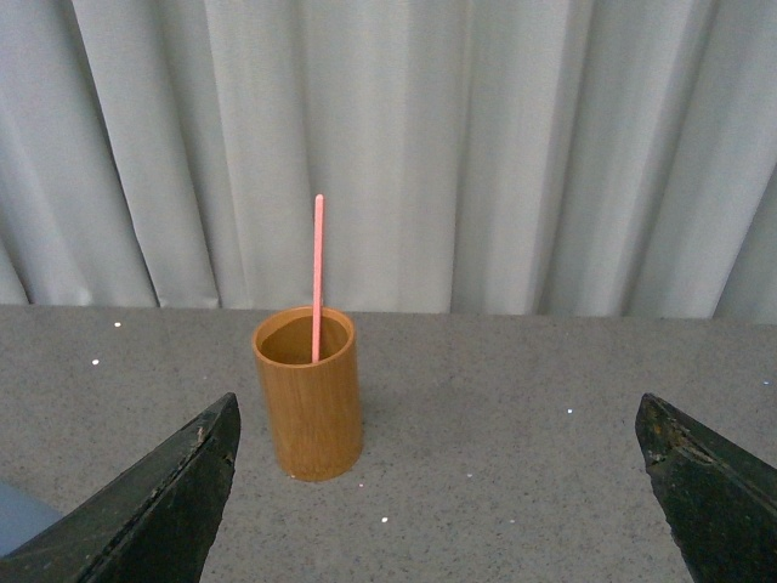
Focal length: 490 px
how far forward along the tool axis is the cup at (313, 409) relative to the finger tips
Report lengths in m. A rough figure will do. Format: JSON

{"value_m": 0.20}

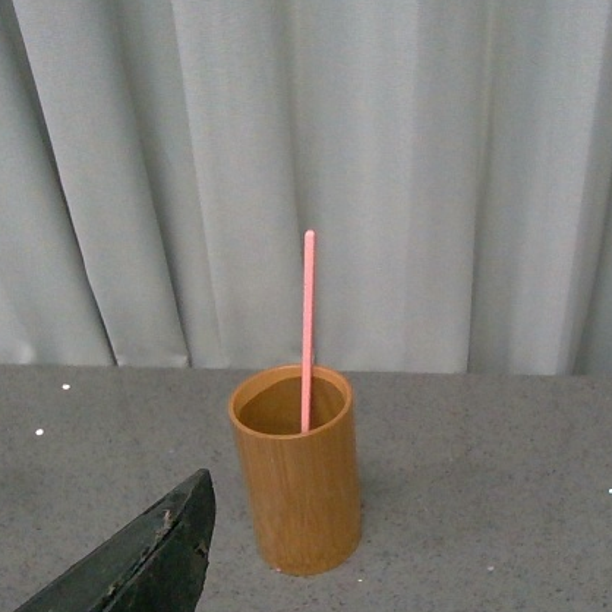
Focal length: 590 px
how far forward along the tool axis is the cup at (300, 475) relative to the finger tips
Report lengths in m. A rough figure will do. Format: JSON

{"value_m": 0.20}

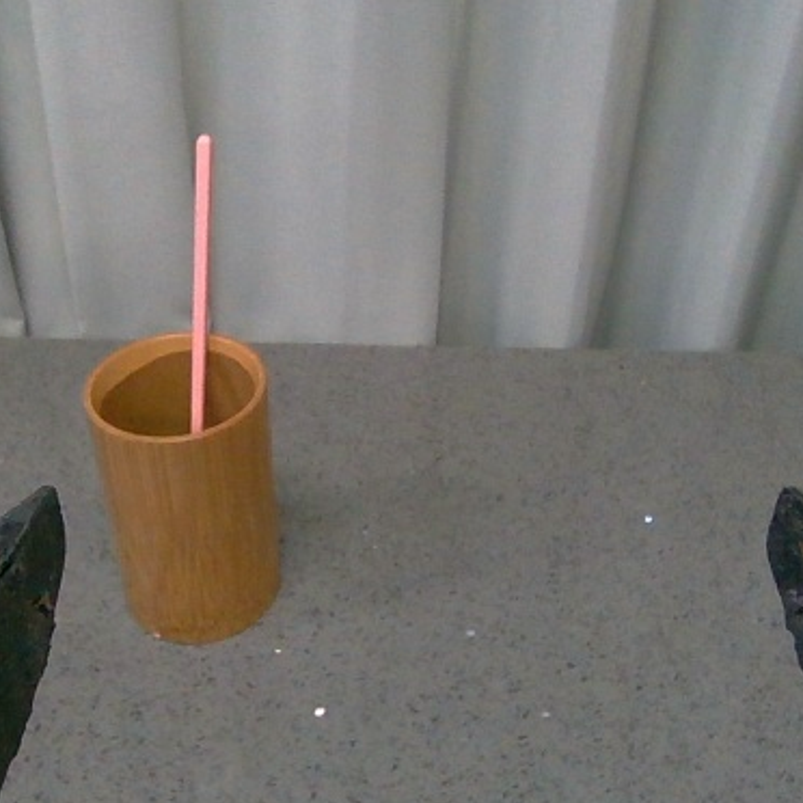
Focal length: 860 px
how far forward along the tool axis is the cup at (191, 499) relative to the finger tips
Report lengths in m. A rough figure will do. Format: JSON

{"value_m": 0.20}

